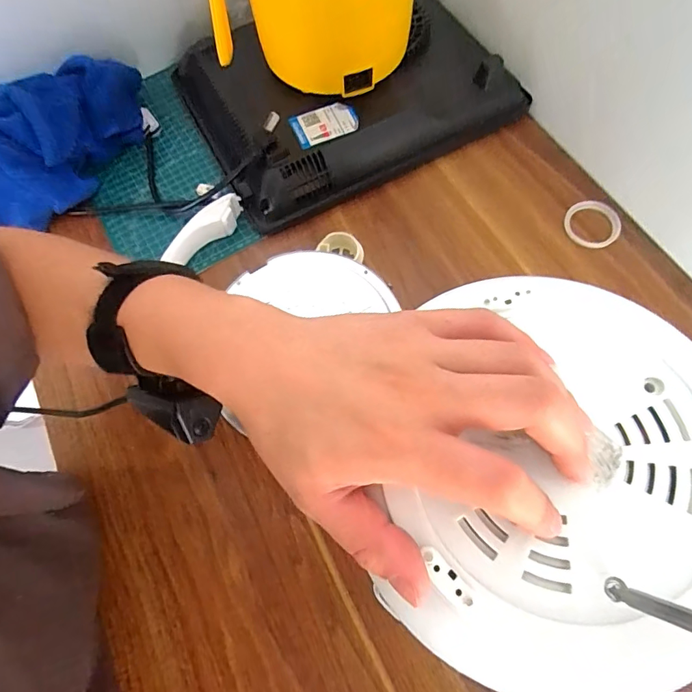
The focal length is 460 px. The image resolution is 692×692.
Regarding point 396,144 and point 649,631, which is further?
point 396,144

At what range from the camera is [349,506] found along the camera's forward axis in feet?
0.65

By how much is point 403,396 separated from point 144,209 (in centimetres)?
43.6

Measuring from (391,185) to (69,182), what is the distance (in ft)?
1.16

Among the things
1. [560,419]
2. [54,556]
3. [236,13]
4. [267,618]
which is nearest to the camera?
[560,419]

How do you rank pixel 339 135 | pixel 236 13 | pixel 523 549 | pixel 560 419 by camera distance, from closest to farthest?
pixel 560 419
pixel 523 549
pixel 339 135
pixel 236 13

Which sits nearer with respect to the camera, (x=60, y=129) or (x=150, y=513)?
(x=150, y=513)

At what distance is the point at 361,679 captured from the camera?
340mm

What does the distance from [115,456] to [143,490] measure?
0.04m

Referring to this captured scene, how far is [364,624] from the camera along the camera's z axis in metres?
0.35

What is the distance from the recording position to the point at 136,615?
1.188ft

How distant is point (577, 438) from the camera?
184 millimetres

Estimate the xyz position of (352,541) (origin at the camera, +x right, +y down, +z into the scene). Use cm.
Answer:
(0.3, 8.0, 19.1)

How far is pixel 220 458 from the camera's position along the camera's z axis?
0.40 meters

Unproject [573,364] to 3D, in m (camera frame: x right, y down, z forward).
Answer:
(0.112, 0.009, 0.229)

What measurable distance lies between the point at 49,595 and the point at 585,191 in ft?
1.86

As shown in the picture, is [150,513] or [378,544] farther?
[150,513]

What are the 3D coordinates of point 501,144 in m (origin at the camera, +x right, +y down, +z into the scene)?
(0.171, -0.221, 0.509)

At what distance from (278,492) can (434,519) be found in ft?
0.70

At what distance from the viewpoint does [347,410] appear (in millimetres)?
190

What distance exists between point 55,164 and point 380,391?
0.49 metres

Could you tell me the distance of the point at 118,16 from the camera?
2.618 feet

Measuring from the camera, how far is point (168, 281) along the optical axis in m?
0.26
